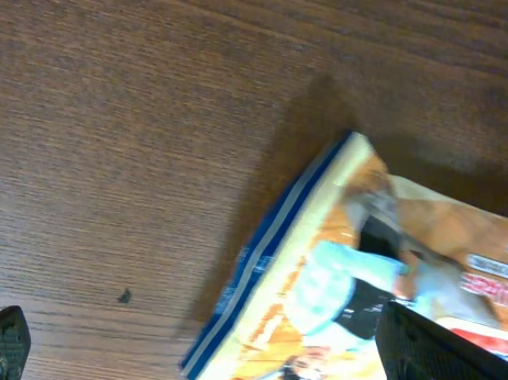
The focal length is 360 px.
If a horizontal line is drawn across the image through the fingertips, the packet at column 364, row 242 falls above it.
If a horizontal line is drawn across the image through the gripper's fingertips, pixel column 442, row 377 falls below it.
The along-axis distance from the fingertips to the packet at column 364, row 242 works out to 0.042m.
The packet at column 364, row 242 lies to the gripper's right.
